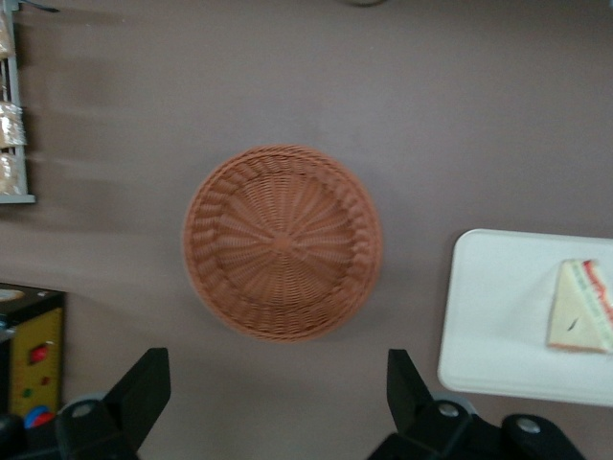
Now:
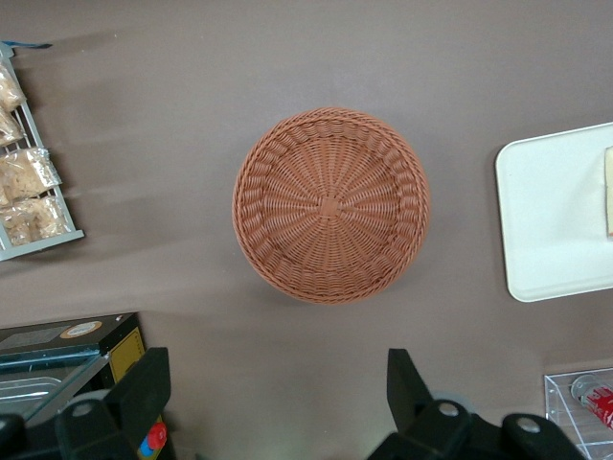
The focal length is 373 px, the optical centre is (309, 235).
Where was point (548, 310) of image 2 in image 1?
[472, 404]
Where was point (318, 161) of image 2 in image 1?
[284, 195]
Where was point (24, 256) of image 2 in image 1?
out of view
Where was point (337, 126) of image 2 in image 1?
[310, 167]
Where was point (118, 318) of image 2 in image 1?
[42, 294]
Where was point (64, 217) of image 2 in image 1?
[18, 178]
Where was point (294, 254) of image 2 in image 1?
[236, 279]
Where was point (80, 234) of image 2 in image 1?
[31, 199]
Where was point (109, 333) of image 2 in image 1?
[24, 307]
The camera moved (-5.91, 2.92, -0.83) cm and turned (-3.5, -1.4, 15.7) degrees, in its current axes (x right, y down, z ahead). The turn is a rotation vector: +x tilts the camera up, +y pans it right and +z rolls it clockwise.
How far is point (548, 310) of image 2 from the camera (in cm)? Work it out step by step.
In image 1: (472, 404)
Lens distortion: small
Without the rotation = (472, 404) rotated by (3.5, 1.4, -15.7) degrees = (516, 329)
Parallax in x = 516 − 548 = -32 px
Pixels from centre = 516 − 309 = 207 px
Depth = (focal length × move right − pixels from centre × move ahead) ÷ parallax = (373 × (-5.91) − 207 × (-0.83)) ÷ (-32) = (-2204.43 − (-171.81)) ÷ (-32) = -2032.62 ÷ (-32) = 63.5 cm
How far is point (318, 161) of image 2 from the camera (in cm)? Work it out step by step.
In image 1: (284, 195)
Lens distortion: small
Without the rotation = (284, 195) rotated by (3.5, 1.4, -15.7) degrees = (280, 179)
Parallax in x = 280 − 318 = -38 px
Pixels from centre = 280 − 309 = -29 px
Depth = (focal length × move right − pixels from centre × move ahead) ÷ parallax = (373 × (-5.91) − (-29) × (-0.83)) ÷ (-38) = (-2204.43 − 24.07) ÷ (-38) = -2228.5 ÷ (-38) = 58.6 cm
